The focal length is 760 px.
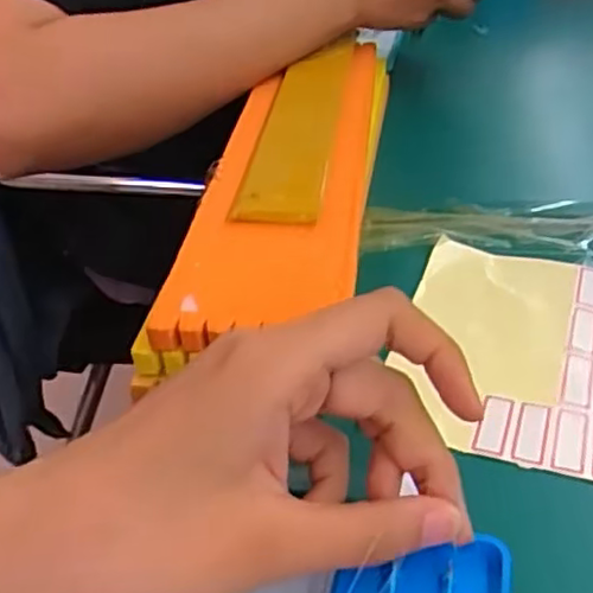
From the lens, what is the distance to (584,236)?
0.398 meters

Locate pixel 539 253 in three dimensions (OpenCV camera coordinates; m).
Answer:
(0.128, -0.023, 0.392)

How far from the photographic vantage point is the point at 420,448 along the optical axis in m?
0.246

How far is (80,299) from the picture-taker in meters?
0.873

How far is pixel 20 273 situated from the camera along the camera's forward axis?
78.9 cm

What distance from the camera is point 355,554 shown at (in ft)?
0.747

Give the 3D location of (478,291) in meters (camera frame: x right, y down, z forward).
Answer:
(0.091, -0.003, 0.377)

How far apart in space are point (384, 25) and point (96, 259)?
0.386m

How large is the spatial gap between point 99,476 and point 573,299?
23.5cm

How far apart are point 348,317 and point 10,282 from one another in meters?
0.611

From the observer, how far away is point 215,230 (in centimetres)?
36.2

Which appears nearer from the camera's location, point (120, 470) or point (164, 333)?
point (120, 470)

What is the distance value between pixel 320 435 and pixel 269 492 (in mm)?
48

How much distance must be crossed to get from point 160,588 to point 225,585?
1.8 cm

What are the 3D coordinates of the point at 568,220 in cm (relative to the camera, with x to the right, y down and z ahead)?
(15.1, -4.2, 41.0)

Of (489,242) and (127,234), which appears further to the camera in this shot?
(127,234)

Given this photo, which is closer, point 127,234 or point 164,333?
point 164,333

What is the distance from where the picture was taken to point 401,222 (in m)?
0.421

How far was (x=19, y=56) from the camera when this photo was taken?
1.441ft

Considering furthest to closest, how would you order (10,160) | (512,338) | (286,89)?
(286,89), (10,160), (512,338)

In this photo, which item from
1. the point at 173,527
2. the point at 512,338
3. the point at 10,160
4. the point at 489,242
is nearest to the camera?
the point at 173,527

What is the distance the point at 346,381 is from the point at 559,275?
0.585 feet

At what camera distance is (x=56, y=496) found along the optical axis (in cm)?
22.6
